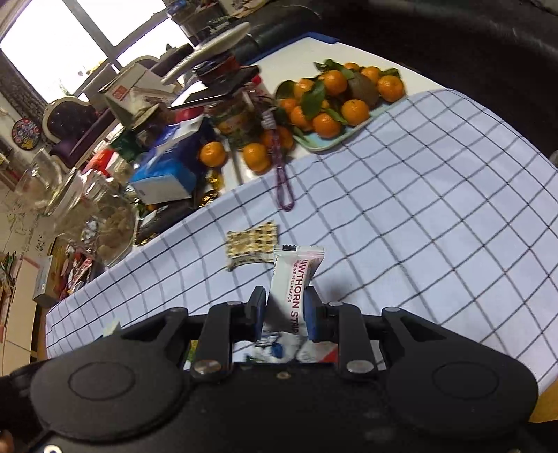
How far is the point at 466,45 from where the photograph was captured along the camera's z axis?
16.48 inches

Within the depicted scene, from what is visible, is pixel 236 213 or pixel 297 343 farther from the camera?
pixel 236 213

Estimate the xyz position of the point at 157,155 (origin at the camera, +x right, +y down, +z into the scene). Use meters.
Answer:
(-0.198, -0.113, 0.356)

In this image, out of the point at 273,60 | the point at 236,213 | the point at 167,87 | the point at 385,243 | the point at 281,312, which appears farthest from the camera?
the point at 273,60

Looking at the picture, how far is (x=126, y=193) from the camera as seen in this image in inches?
18.46

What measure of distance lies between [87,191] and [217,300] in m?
0.310

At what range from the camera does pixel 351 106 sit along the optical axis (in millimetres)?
327

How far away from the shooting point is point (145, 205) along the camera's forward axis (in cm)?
42.5

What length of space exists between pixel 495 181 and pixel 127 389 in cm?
33.6

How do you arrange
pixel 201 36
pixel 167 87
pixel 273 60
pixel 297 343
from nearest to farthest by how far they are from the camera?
pixel 297 343, pixel 167 87, pixel 273 60, pixel 201 36

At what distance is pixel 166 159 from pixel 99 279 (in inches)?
9.26

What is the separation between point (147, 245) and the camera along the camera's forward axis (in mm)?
352

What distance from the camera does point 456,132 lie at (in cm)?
27.3

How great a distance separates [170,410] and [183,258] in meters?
0.334

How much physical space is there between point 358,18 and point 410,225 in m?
0.910

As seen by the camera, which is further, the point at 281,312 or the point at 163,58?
the point at 163,58

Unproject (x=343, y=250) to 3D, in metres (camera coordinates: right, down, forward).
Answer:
(0.059, 0.022, 0.262)

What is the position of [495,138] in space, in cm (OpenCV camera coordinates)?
(27.2, -11.7, 24.1)

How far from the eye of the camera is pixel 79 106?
5.766 ft

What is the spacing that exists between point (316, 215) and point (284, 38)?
31.21 inches

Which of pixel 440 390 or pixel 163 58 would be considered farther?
pixel 163 58

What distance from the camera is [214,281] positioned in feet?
1.033

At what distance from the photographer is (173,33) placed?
5.713 ft
